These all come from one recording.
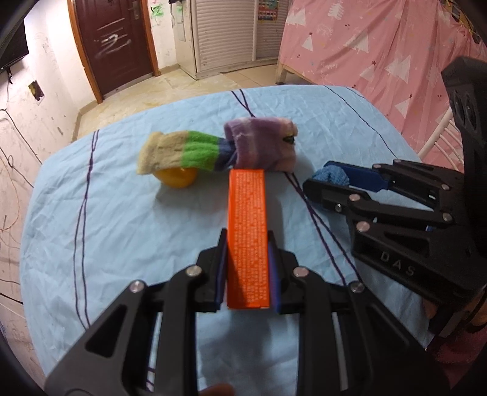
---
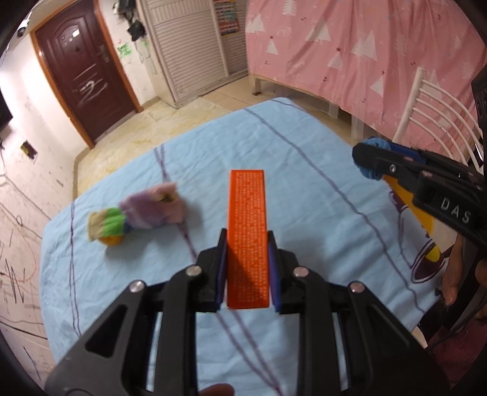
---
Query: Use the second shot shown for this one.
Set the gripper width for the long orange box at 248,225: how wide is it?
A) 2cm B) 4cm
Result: A
